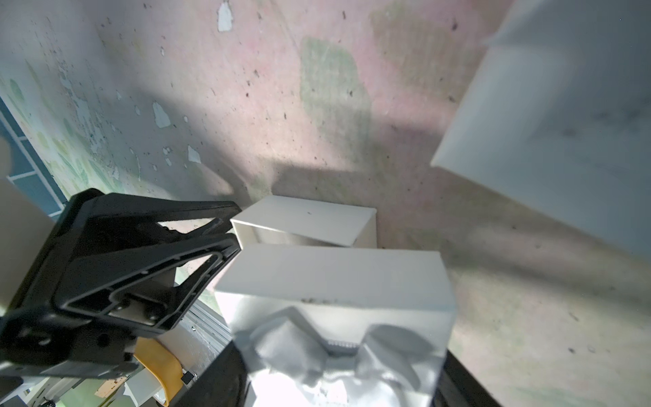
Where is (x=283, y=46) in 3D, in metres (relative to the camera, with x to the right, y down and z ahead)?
(-0.020, -0.067, 0.100)

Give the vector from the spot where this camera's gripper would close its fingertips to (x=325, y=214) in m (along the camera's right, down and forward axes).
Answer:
(-0.002, -0.049, 0.021)

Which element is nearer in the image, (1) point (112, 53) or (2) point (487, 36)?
(2) point (487, 36)

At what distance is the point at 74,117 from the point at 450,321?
38.9cm

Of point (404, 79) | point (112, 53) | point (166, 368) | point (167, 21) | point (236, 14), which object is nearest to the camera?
point (404, 79)

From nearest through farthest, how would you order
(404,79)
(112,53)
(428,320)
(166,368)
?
(428,320)
(404,79)
(112,53)
(166,368)

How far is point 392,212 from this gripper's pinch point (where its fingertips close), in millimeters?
60

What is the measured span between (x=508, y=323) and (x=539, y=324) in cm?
1.1

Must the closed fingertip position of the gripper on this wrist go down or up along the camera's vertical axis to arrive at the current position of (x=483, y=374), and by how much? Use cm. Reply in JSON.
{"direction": "down", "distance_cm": 3.3}

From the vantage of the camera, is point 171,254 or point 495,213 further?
point 171,254

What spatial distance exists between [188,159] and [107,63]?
0.09 meters

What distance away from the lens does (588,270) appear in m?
0.08

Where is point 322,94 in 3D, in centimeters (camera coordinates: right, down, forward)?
(-0.3, -4.8, 10.1)

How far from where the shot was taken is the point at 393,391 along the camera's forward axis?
68 mm

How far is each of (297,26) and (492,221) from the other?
0.11 m

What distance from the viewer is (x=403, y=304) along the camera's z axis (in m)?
0.06

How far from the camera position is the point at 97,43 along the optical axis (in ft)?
0.55

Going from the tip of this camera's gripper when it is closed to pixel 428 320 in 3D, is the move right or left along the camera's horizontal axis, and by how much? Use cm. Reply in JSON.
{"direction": "right", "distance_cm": 2.6}

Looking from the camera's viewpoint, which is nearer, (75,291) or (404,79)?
(404,79)

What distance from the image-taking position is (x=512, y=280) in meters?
0.10

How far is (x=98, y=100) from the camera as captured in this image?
0.21 m

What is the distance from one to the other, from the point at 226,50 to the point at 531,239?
0.513 ft

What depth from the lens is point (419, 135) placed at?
8.9 cm

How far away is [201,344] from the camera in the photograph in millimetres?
441

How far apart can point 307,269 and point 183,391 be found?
0.97 m

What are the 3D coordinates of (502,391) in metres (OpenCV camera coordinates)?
(0.094, 0.091, 0.123)

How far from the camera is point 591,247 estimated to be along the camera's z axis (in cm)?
7.7
